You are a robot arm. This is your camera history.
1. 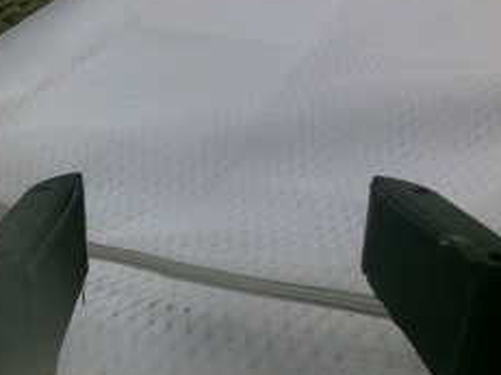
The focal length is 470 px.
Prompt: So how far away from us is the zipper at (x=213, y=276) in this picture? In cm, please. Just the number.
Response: 19.3

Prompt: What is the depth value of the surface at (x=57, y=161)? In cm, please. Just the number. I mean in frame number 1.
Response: 25.7

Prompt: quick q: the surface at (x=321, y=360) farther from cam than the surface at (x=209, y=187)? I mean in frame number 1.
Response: no

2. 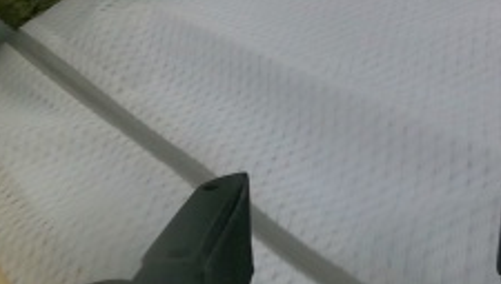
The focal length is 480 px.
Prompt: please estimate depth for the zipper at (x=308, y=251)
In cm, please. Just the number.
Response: 17.3

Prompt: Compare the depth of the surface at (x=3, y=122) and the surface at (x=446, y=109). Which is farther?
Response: surface at (x=3, y=122)

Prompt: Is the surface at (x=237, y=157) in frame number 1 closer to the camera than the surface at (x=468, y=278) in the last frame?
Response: no

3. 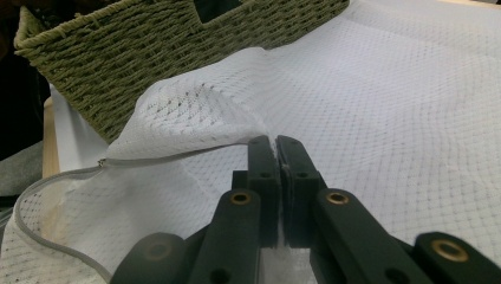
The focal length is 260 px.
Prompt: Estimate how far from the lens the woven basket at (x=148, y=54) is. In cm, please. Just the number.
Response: 25.3

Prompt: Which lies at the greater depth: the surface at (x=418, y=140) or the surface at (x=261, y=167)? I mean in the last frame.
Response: surface at (x=418, y=140)

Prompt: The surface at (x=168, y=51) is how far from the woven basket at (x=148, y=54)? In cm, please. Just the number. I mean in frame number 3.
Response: 2.0

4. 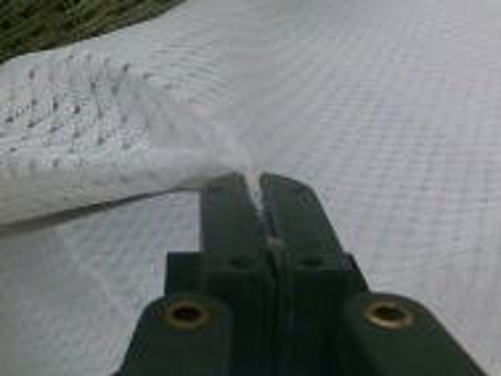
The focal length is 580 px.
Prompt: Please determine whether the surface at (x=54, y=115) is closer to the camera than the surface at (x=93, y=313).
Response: yes

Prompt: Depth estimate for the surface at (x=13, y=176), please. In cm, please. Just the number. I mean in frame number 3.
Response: 136.8

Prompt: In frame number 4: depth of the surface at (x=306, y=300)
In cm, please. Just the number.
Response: 8.2

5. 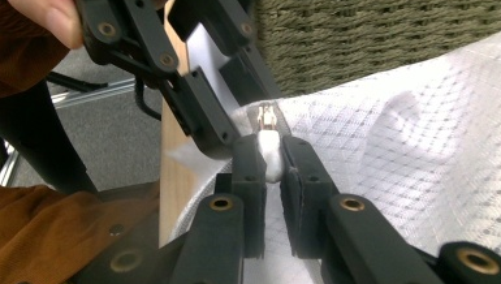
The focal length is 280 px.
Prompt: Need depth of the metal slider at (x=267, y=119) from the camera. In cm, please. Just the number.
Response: 10.8

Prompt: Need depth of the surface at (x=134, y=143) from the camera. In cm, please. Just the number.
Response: 110.7

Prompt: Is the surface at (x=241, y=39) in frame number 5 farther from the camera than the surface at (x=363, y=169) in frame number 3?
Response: no

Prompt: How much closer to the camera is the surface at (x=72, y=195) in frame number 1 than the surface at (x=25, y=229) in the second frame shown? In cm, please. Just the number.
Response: 14.4

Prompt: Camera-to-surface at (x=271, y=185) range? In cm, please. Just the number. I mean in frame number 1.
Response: 23.7

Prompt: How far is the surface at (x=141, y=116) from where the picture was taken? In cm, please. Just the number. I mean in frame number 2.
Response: 25.6

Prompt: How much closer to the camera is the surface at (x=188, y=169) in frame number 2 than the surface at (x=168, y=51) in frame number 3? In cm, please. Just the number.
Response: 4.2

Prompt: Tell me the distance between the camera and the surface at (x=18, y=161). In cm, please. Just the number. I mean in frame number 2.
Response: 26.7

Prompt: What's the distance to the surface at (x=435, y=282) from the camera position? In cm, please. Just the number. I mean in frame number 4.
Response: 20.1

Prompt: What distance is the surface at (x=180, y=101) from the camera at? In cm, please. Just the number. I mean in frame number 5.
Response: 12.0

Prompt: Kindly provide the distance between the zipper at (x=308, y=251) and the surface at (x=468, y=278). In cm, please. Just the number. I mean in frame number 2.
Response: 5.7

